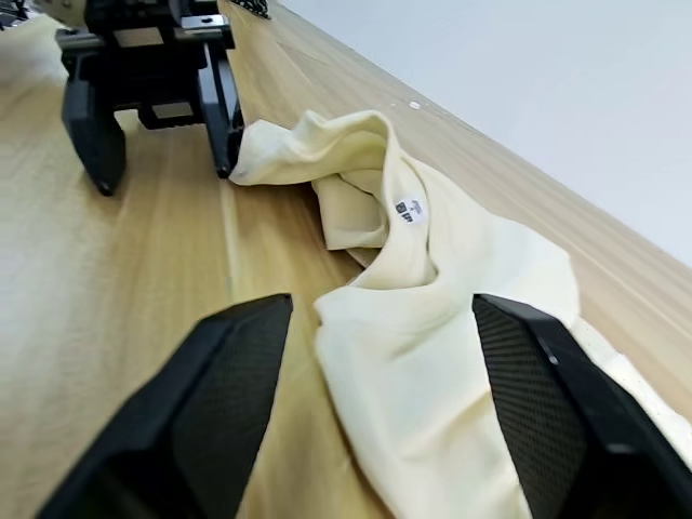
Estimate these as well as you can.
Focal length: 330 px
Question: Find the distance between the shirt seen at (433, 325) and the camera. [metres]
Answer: 0.157 metres from the camera.

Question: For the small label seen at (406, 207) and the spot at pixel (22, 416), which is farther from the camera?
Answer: The small label seen at (406, 207), by depth.

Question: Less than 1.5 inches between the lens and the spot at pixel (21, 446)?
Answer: nope

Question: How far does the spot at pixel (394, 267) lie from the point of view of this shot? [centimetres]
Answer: Its depth is about 17.0 centimetres.

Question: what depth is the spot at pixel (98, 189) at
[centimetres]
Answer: Close to 16.9 centimetres.

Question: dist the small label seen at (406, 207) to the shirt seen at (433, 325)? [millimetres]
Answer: My estimate is 72 millimetres.

